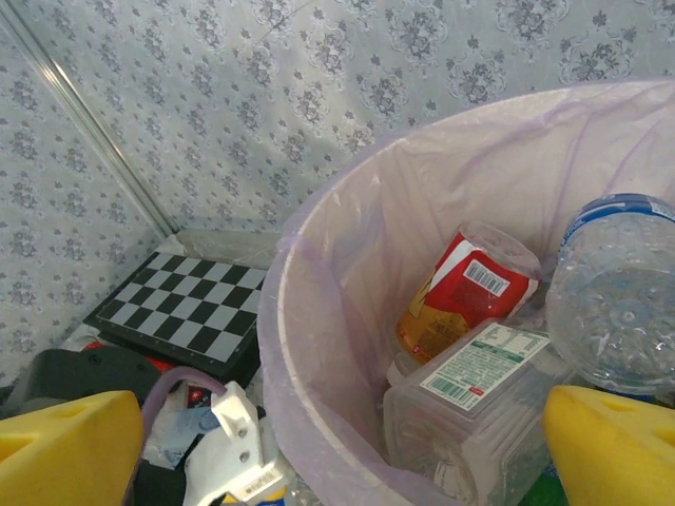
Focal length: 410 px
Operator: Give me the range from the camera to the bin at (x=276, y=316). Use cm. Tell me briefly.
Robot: Roughly 18.5 cm from the viewpoint.
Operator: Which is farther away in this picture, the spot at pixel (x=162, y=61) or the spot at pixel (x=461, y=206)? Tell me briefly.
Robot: That's the spot at pixel (x=162, y=61).
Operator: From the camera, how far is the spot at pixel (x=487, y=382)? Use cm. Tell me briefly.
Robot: That's 17.9 cm.
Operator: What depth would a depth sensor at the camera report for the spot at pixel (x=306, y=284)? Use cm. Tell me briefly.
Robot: Close to 21.5 cm.
